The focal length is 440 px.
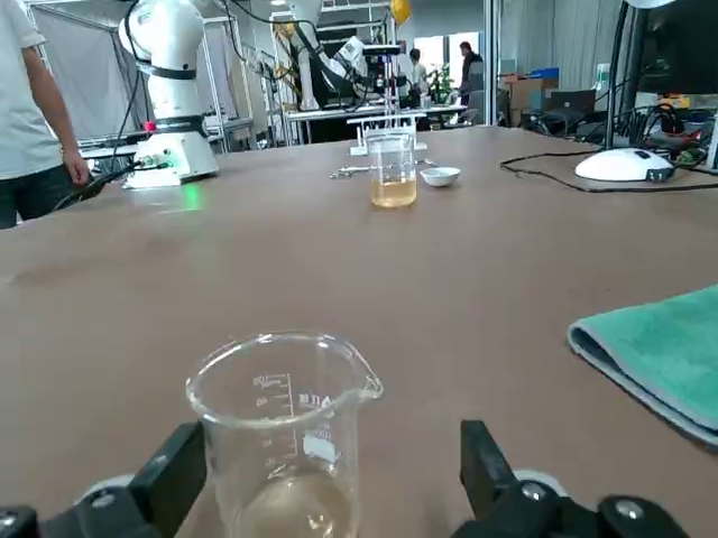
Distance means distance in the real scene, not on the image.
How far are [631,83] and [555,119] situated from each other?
22.0 centimetres

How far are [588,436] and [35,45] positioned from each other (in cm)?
176.3

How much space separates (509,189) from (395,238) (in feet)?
0.901

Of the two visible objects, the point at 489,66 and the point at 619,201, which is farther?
the point at 489,66

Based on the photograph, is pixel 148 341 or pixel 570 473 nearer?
pixel 570 473

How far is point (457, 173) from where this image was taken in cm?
72.8

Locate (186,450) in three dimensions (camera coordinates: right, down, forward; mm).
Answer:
(-50, 52, 124)

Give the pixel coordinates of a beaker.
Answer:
(281, 426)

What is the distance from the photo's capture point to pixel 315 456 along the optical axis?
0.157 m

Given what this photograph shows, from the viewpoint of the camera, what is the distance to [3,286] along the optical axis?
47.1 centimetres

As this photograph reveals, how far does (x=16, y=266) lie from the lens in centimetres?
53.9

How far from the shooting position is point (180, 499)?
11.9 centimetres

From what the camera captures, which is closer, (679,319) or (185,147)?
(679,319)

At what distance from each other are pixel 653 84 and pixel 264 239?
1332 millimetres

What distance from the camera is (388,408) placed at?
23.6cm

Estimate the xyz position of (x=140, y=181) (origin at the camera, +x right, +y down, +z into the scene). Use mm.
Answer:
(-529, -217, 1040)

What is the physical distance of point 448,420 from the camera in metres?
0.222

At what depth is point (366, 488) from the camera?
189mm
